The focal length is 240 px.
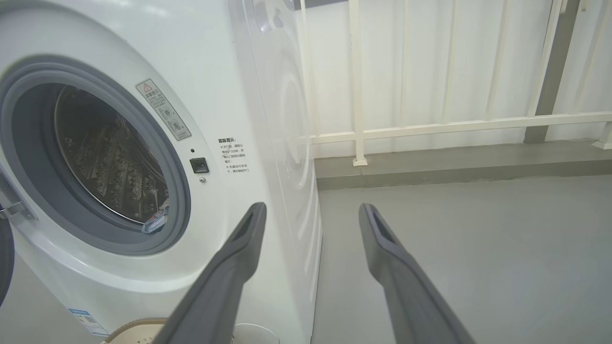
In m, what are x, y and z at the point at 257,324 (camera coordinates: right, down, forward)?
(-0.091, 0.291, 0.438)

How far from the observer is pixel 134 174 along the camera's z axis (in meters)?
0.645

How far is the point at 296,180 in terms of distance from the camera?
448 mm

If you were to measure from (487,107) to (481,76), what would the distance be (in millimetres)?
126

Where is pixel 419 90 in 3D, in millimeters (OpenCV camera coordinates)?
(448, -320, 910)

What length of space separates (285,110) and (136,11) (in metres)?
0.223

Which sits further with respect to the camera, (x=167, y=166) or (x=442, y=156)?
(x=442, y=156)

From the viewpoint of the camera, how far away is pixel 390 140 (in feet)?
3.524

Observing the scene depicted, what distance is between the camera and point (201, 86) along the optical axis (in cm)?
25.1

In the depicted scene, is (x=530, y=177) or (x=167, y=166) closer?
(x=167, y=166)

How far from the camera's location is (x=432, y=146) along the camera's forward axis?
3.484ft

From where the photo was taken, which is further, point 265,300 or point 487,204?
point 487,204

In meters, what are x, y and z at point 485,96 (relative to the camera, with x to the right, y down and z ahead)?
(0.704, -0.291, 0.887)

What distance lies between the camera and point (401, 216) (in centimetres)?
83.2

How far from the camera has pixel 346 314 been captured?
56.1 centimetres

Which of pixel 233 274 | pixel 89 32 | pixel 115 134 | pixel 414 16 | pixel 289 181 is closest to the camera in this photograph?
pixel 233 274

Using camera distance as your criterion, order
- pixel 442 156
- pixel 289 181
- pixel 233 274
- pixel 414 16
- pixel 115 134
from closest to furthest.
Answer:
pixel 233 274 → pixel 289 181 → pixel 115 134 → pixel 414 16 → pixel 442 156

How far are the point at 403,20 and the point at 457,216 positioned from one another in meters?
0.711

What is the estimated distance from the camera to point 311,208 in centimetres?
60.4

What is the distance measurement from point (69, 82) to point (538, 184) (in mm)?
1324

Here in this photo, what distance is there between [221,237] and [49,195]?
342 millimetres

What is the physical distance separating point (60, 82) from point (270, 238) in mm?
348

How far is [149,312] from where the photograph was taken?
0.469 meters
